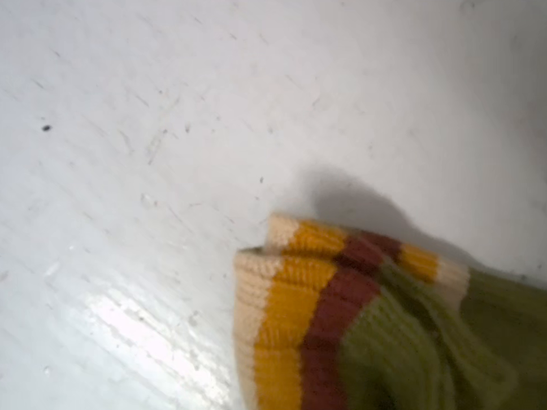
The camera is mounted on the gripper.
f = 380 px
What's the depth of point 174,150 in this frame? approx. 3.7 inches
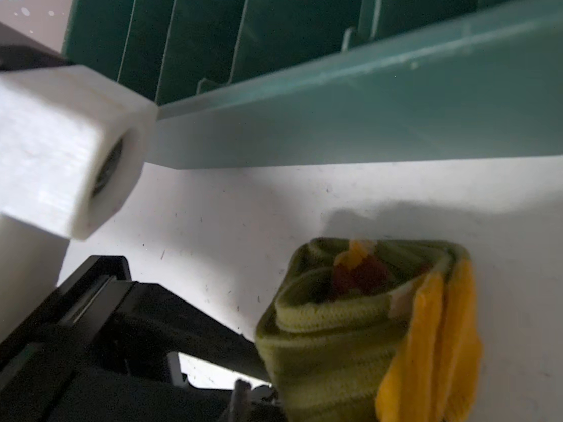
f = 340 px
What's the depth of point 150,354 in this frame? approx. 5.1 inches
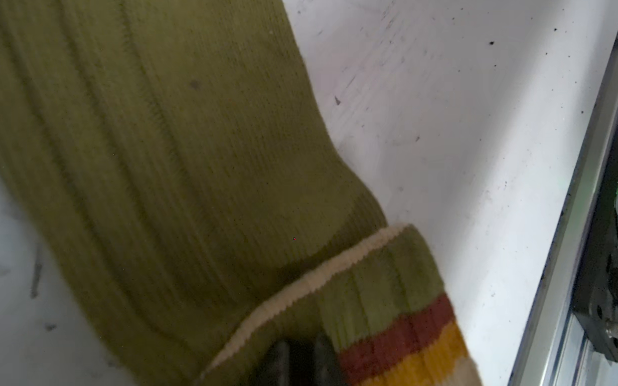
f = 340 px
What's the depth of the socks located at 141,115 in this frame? approx. 3.2 inches
